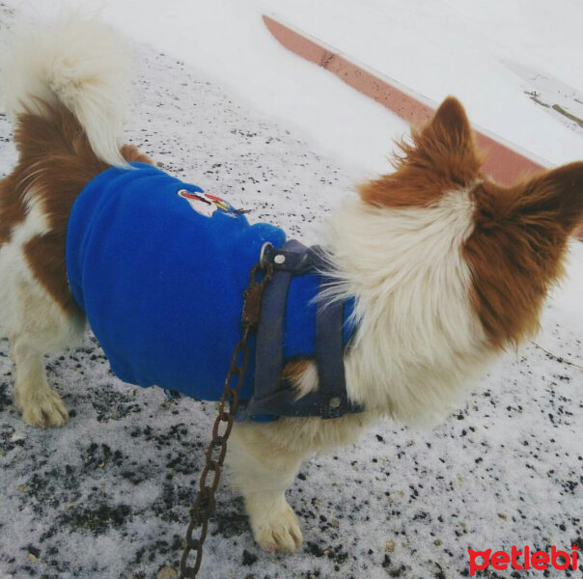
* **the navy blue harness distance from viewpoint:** 75.6 cm.
